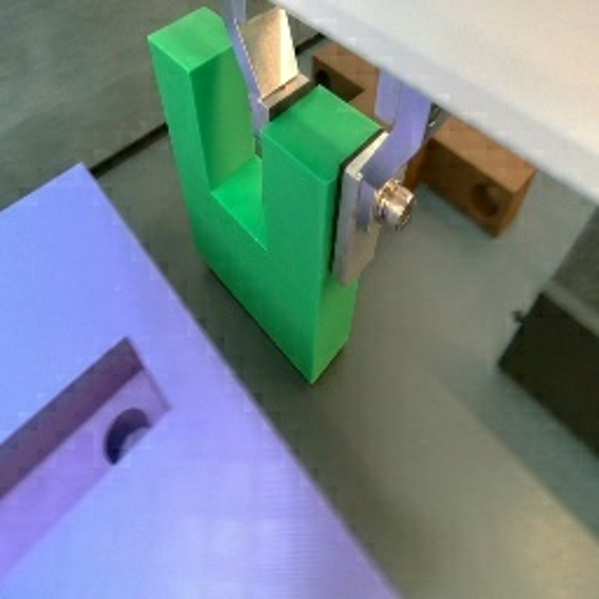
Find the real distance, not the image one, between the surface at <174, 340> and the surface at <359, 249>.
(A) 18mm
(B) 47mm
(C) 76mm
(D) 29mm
C
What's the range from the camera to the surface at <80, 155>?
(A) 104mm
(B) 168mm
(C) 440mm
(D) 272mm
D
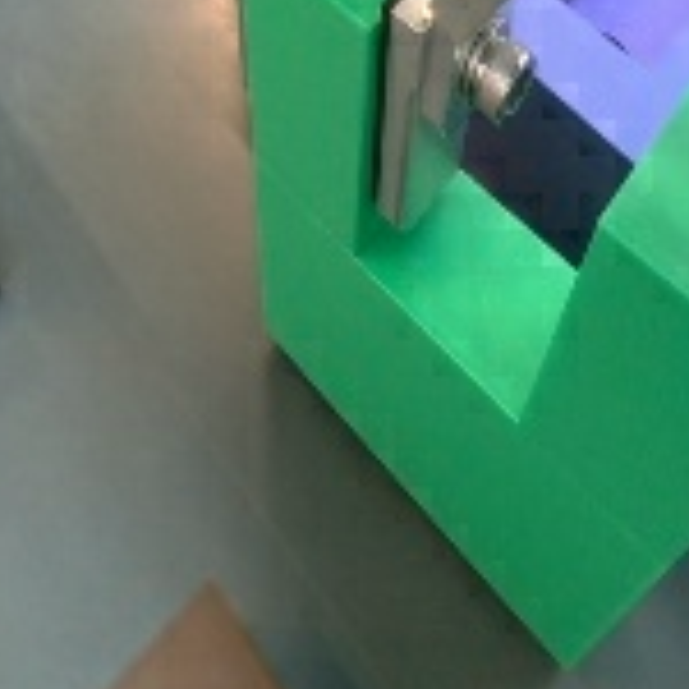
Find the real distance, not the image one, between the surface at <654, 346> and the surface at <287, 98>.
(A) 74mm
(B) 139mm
A
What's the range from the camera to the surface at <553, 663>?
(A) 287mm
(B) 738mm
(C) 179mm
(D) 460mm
C
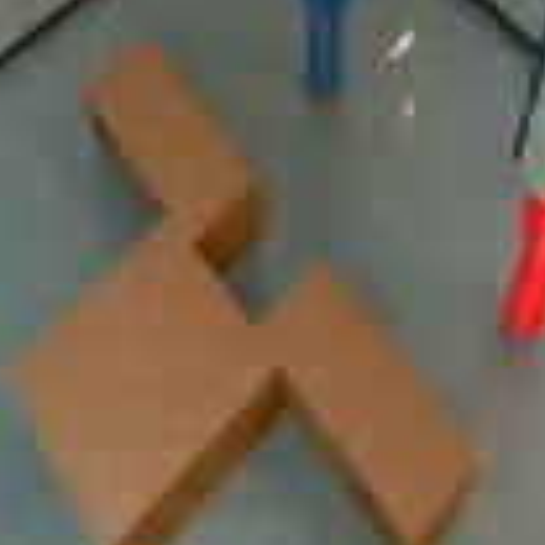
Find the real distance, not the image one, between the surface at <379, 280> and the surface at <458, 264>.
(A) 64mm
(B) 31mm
B
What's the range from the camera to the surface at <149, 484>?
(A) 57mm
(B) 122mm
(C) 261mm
C
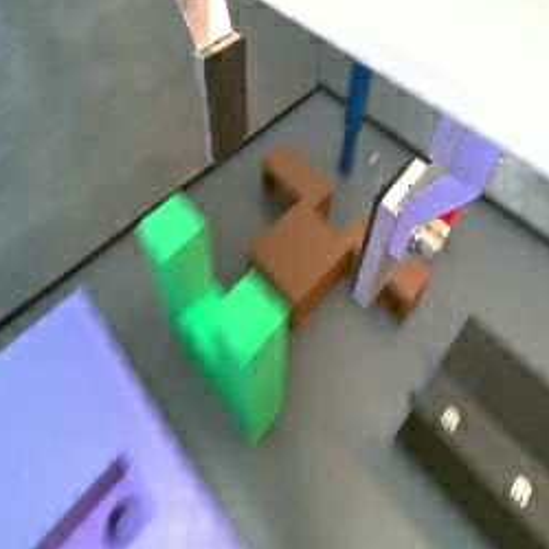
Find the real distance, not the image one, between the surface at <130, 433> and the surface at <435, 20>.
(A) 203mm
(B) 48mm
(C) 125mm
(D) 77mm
A
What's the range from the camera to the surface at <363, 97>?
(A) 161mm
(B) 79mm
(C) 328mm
C
